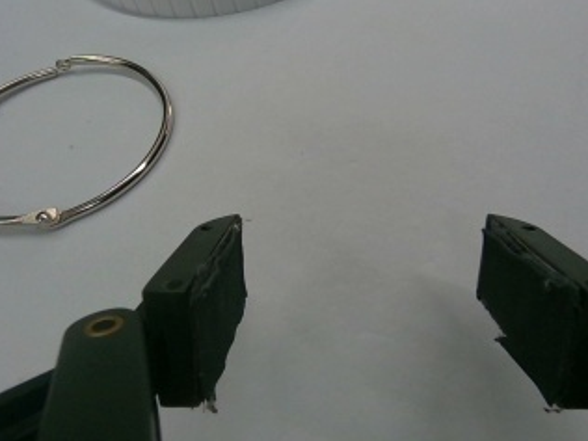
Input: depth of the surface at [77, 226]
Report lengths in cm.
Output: The depth is 14.5 cm.
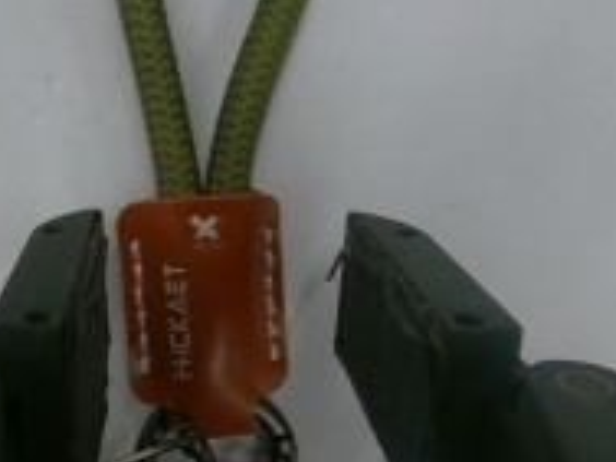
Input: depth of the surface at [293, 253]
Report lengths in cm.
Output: The depth is 12.2 cm.
